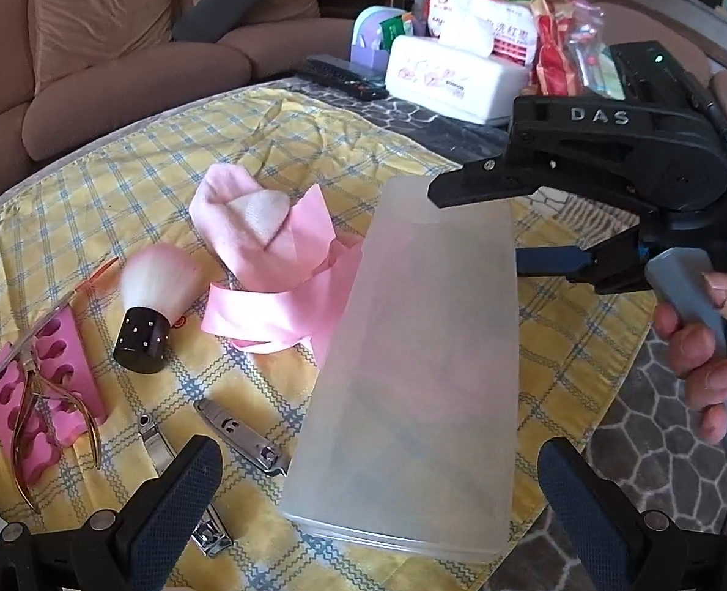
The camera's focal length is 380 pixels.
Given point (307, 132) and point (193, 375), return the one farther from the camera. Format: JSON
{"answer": "point (307, 132)"}
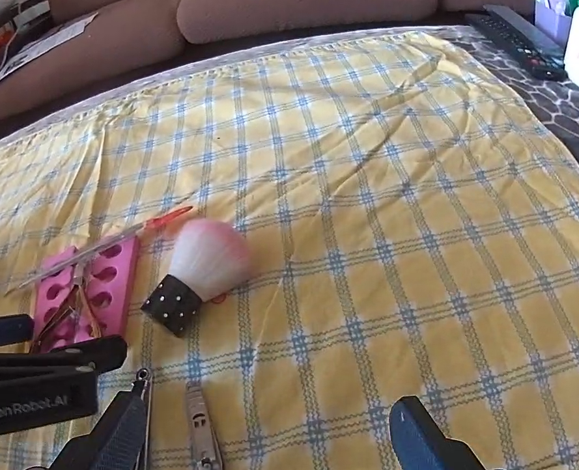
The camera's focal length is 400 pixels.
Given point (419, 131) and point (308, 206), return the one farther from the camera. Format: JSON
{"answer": "point (419, 131)"}
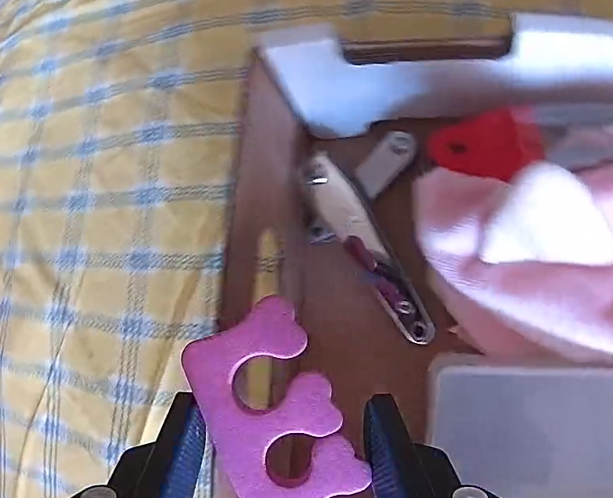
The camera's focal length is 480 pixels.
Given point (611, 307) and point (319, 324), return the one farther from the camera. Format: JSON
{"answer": "point (319, 324)"}
